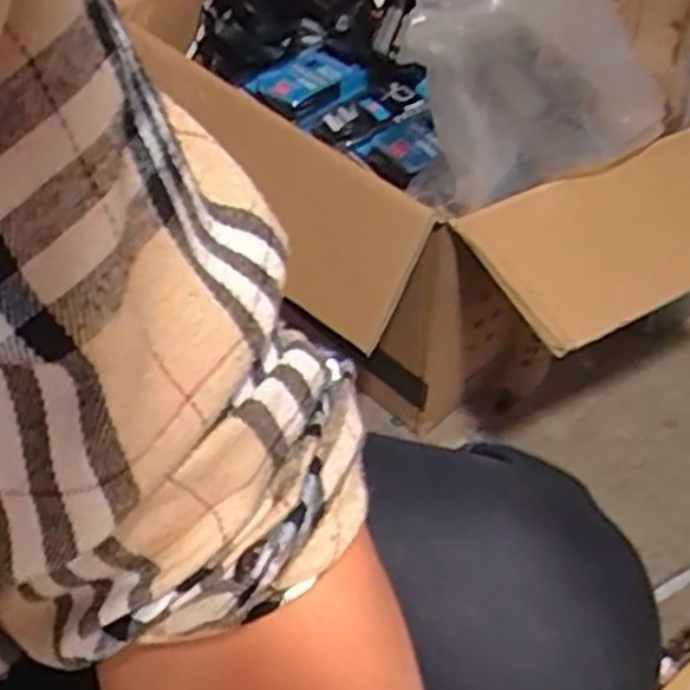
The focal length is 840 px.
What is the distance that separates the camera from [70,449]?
17.2 cm

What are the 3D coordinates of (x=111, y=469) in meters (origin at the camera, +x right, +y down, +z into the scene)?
(-0.048, 0.026, 0.174)

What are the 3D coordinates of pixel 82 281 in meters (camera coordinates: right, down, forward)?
(-0.049, -0.012, 0.159)

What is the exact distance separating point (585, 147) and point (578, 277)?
126 mm

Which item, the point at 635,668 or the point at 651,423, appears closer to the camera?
the point at 635,668

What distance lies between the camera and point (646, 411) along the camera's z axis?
0.904m

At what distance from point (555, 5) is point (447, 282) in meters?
0.220

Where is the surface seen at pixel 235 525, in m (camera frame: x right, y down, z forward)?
(-0.027, 0.045, 0.211)

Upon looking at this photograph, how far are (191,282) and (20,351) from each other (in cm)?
4.3

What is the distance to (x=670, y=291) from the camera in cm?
56.0

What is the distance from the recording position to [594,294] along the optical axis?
0.568 m

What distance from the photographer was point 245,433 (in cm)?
20.3

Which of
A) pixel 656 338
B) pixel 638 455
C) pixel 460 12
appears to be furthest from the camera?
pixel 656 338

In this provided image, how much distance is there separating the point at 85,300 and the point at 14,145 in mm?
31

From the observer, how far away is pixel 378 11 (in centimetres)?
75.9

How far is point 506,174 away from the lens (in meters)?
0.632

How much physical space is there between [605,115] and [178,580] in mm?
534

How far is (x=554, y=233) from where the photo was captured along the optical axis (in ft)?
1.970

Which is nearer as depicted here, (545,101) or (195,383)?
(195,383)

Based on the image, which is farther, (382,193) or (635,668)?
(382,193)

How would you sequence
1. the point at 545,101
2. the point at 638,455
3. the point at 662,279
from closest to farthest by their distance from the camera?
1. the point at 662,279
2. the point at 545,101
3. the point at 638,455

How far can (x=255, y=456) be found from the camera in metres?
0.206

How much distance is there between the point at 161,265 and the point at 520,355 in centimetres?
65.3
